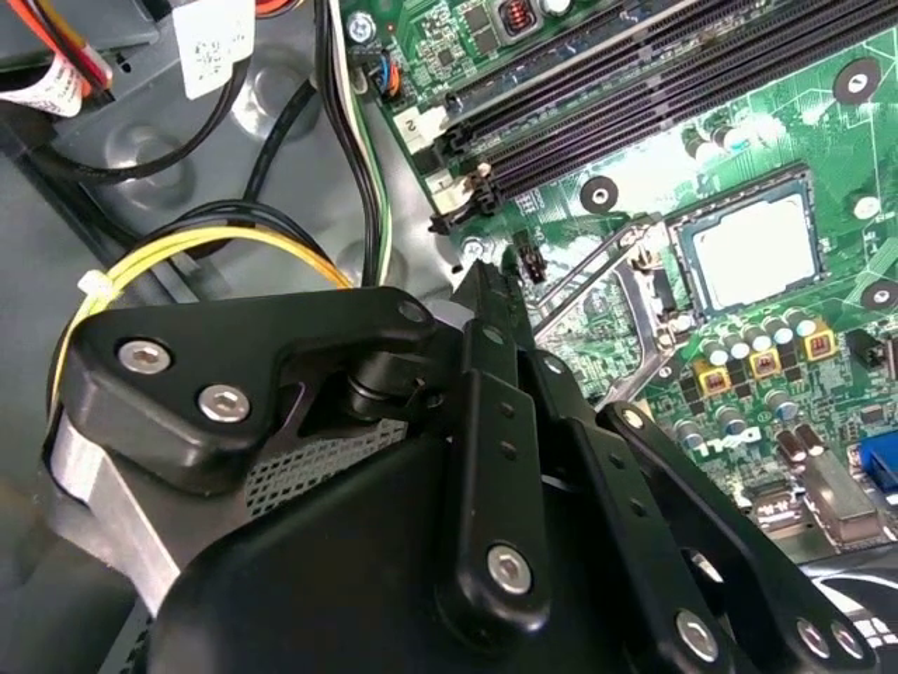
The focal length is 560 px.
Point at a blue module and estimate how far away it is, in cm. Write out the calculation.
Pixel: (880, 448)
Edges: (878, 435), (878, 486)
Apparent span = 486 - 435 = 51 px
Actual span: about 2.1 cm
Distance = focal length * actual span / apparent span = 560 * 2.1 / 51 = 23.1 cm
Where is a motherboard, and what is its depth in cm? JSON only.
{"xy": [678, 167], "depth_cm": 17.1}
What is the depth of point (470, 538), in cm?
6.5
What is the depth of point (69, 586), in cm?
14.3
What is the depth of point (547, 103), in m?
0.158
